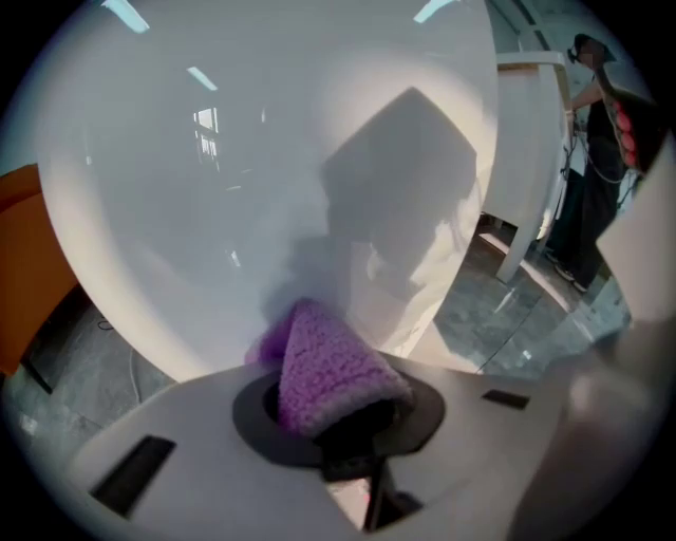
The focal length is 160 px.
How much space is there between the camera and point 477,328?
0.297 m

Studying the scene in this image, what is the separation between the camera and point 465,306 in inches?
13.72

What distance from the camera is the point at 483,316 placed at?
0.318 m

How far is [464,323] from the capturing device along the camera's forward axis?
0.315m

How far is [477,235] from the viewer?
0.780 meters

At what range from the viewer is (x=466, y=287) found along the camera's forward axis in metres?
0.403
